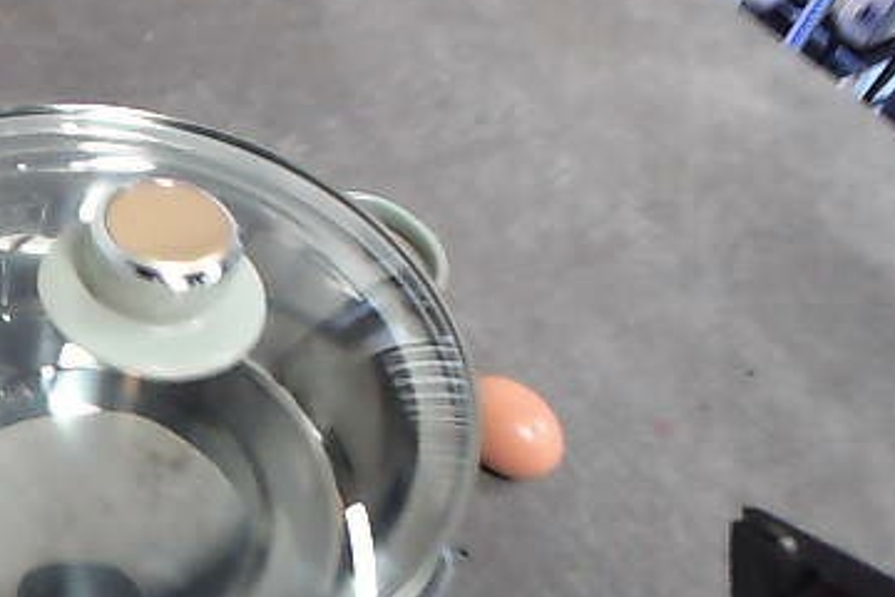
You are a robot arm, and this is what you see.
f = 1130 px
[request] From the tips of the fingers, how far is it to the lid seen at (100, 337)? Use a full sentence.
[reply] The gap between the jaw tips and the lid seen at (100, 337) is about 21.2 cm.
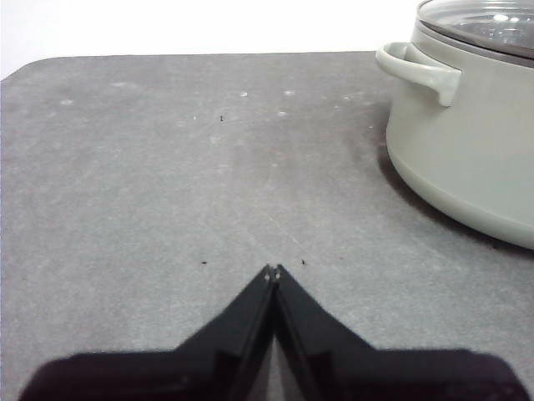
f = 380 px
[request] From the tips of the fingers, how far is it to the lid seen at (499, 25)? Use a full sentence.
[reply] The gap between the jaw tips and the lid seen at (499, 25) is about 36.8 cm.
